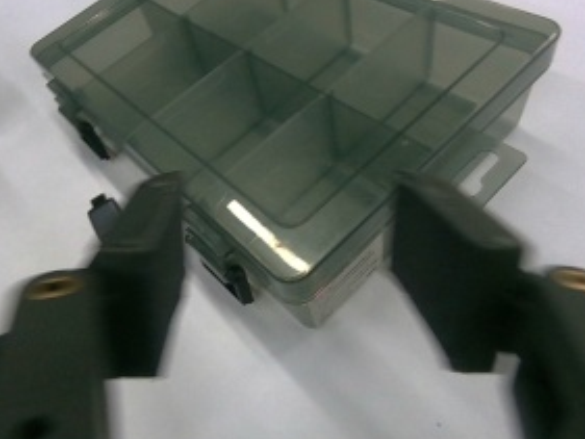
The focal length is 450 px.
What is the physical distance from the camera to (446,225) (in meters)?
0.09

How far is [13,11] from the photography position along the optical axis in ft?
1.14

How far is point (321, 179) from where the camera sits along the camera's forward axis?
19.8cm

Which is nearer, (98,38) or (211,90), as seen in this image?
(211,90)

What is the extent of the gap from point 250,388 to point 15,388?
0.11 meters

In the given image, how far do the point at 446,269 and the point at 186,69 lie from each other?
0.625 ft

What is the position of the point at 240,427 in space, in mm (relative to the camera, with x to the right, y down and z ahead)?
(-18, 70, 151)

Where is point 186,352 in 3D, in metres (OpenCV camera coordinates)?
(-0.040, 0.050, 0.168)

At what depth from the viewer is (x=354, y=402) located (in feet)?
0.49

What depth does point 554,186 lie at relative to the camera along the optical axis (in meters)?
0.18

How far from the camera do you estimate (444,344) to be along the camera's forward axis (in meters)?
0.09

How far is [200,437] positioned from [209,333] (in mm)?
36

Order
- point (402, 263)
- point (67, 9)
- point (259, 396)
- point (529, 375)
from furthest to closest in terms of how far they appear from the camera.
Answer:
point (67, 9), point (259, 396), point (402, 263), point (529, 375)

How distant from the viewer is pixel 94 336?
0.06m

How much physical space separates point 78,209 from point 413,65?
0.17m

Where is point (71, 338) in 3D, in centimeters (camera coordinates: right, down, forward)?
(-3.0, 1.6, 6.0)

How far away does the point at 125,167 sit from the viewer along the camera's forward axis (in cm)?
22.7

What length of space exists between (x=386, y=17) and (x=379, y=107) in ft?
0.16

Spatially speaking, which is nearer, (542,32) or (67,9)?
(542,32)

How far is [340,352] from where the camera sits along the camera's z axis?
0.522 feet

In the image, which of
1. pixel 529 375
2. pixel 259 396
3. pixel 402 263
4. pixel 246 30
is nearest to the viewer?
pixel 529 375

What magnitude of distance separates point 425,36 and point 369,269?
0.343 feet

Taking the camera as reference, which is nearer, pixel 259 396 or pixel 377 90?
pixel 259 396
